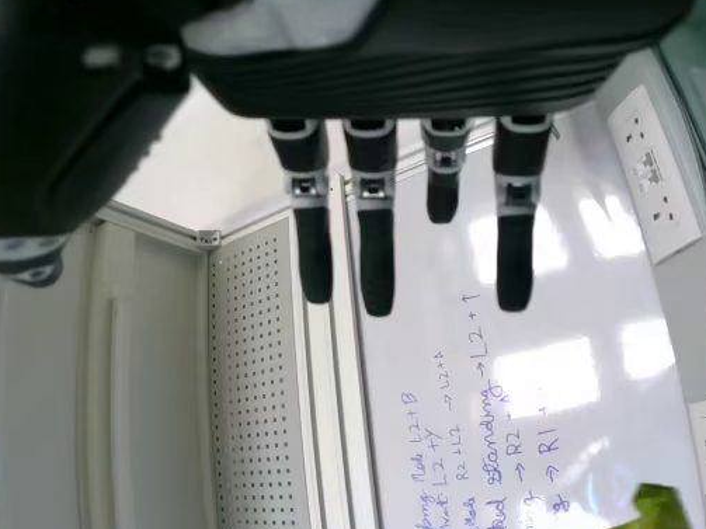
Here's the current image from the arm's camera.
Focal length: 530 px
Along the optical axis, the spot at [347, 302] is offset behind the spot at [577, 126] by 22.3 centimetres.
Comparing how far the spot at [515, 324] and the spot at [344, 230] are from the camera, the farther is the spot at [344, 230].
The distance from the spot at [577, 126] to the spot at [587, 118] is 1.8 centimetres.
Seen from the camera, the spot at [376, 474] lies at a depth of 79.8 centimetres.
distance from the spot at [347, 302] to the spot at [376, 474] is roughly 28.8 centimetres
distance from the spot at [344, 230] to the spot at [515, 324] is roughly 35.7 centimetres
